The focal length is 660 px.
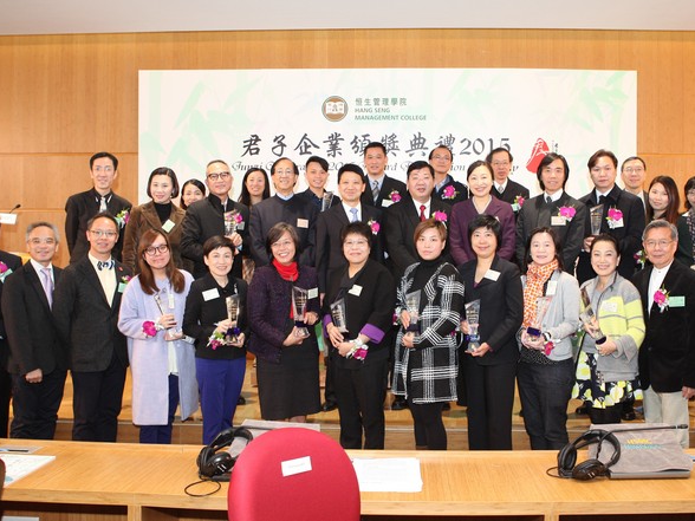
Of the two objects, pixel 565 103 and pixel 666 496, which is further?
pixel 565 103

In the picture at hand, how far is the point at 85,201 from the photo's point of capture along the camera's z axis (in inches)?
198

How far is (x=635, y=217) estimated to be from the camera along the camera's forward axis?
4.25m

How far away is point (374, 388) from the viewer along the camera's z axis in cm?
358

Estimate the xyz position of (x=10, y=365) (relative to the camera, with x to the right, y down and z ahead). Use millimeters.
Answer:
(-1841, 576, 3752)

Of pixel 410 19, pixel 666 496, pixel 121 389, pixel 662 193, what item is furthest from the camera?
pixel 410 19

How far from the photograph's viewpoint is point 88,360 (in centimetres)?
361

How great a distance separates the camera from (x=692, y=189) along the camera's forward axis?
473 cm

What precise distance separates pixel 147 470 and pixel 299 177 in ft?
15.3

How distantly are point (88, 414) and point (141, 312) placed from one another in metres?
0.62

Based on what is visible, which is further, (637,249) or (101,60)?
(101,60)

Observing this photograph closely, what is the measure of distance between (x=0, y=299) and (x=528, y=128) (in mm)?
4746

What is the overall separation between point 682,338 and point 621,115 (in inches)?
145

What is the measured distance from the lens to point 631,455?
2094mm

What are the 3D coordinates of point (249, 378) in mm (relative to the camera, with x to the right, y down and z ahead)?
(-792, 966, 5484)

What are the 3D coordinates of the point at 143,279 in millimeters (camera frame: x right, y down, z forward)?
(-1085, 101, 3618)

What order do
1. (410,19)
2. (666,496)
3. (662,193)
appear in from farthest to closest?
1. (410,19)
2. (662,193)
3. (666,496)

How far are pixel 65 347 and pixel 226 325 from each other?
0.98 meters

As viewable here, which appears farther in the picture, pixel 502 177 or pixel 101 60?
pixel 101 60

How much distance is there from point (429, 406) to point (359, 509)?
181cm

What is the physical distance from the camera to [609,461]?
209 centimetres

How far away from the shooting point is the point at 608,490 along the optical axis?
197 centimetres

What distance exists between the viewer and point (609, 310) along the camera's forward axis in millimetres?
3350
